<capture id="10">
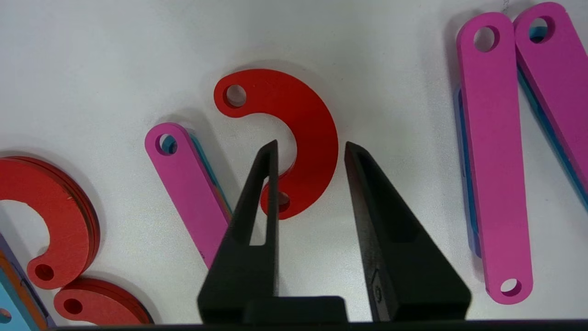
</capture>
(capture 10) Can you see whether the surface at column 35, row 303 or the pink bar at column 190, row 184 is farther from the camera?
surface at column 35, row 303
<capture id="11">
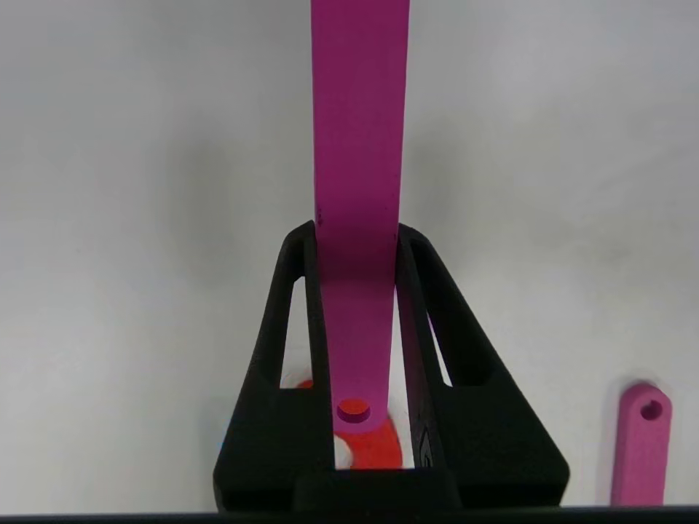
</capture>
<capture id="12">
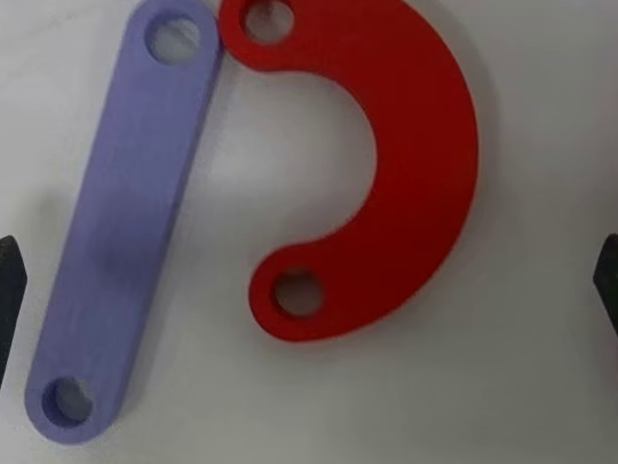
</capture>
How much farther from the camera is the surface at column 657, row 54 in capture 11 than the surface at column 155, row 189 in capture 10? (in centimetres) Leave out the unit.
3.6
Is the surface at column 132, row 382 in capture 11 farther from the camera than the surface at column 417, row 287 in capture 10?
yes
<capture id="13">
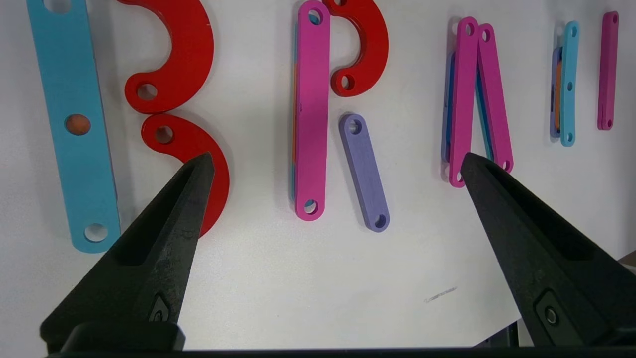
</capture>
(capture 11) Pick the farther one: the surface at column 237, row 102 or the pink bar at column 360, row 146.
surface at column 237, row 102
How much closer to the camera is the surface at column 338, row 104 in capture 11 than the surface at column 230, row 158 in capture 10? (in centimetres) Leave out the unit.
3.6
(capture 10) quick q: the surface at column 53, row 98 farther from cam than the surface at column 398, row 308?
yes
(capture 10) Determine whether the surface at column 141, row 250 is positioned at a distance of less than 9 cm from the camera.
no
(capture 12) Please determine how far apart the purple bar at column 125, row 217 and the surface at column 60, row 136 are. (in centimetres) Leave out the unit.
2.3
